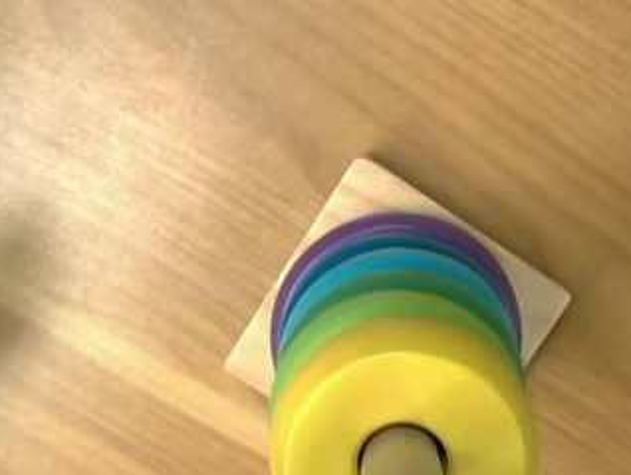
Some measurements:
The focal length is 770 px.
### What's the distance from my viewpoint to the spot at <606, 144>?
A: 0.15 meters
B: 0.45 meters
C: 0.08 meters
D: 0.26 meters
D

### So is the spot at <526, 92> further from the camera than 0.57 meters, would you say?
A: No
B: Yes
A

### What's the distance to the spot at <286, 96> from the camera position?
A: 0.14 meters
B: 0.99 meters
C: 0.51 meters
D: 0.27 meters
D

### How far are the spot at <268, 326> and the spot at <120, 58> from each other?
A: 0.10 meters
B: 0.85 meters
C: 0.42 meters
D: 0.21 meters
A

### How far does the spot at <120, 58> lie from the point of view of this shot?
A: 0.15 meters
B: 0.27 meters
B

